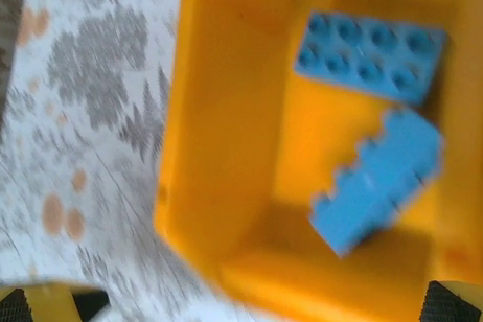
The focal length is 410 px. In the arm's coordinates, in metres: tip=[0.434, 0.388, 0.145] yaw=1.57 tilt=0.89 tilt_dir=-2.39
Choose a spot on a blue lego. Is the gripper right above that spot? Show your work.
Blue lego: pixel (384, 59)
Going straight down, the gripper lands at: (396, 258)
Gap right in the picture ≈ 0.009 m (measured parallel to the ground, though from here the point appears left of the landing spot)
Gap up in the picture ≈ 0.085 m
Picture right, in the arm's axes = (cos(yaw), sin(yaw)) = (cos(1.57), sin(1.57)) = (0.001, 1.000)
Picture up, in the arm's axes = (-sin(yaw), cos(yaw)) = (-1.000, 0.001)
Move = gap right × picture right + gap up × picture up = 0.009 × (0.001, 1.000) + 0.085 × (-1.000, 0.001) = (-0.085, 0.009) m
New position = tip + move = (0.434, 0.388) + (-0.085, 0.009) = (0.349, 0.397) m
Length of the move = √((-0.085)² + 0.009²) = 0.085 m
Lined up (within 0.02 m)? 0.085 ≥ 0.02, so no
